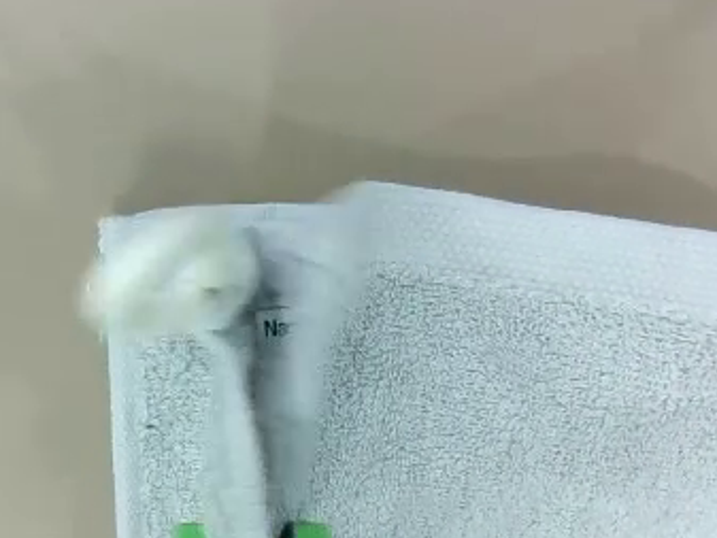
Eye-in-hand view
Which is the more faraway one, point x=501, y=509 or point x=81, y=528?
In terms of distance to the camera, between point x=501, y=509 and point x=81, y=528 the larger belongs to point x=81, y=528.

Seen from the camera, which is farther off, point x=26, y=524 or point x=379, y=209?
Measured from the camera, the farther of point x=26, y=524 and point x=379, y=209 is point x=26, y=524.

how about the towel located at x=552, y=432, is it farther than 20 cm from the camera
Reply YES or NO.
NO.

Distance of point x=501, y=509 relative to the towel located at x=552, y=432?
Measured in 3D, the distance from the towel located at x=552, y=432 to point x=501, y=509 is 2.1 cm.

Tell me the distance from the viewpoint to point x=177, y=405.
As far as I can tell, point x=177, y=405 is 18.0 cm from the camera.

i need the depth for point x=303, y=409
The camera is separated from point x=303, y=409 by 16.4 cm.

